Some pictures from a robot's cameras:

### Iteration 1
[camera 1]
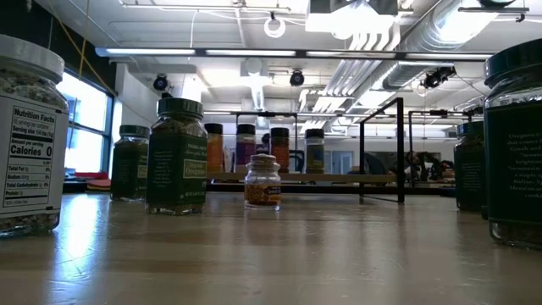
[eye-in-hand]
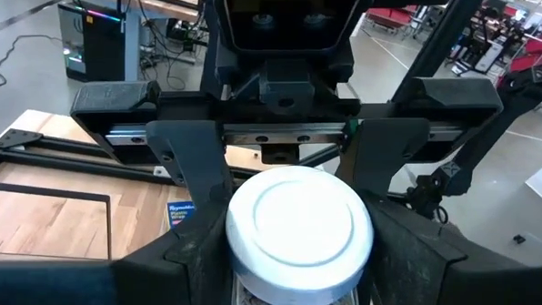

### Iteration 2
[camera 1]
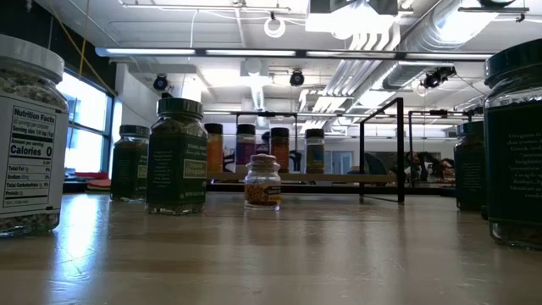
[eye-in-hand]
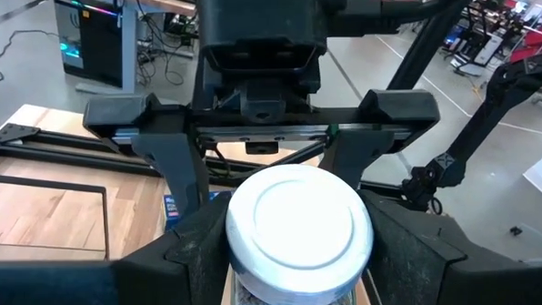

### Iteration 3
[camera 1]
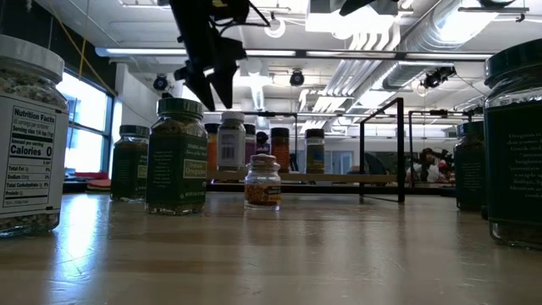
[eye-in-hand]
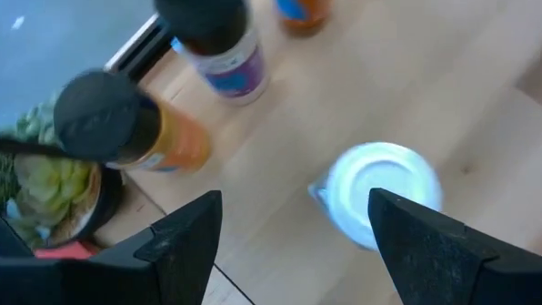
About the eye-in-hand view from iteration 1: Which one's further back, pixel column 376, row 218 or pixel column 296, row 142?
Pixel column 296, row 142, by depth.
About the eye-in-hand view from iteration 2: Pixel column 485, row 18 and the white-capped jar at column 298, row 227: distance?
5.823 m
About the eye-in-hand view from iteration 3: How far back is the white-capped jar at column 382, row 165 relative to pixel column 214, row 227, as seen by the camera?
Something like 0.027 m.
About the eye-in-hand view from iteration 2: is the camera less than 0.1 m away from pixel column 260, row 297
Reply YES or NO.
YES
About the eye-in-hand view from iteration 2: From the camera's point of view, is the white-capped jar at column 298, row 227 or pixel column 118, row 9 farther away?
Probably pixel column 118, row 9.
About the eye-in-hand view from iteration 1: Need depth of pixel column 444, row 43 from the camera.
Pixel column 444, row 43 sits about 0.501 m away.
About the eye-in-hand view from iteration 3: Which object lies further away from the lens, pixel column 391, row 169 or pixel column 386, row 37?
Pixel column 386, row 37 is deeper.
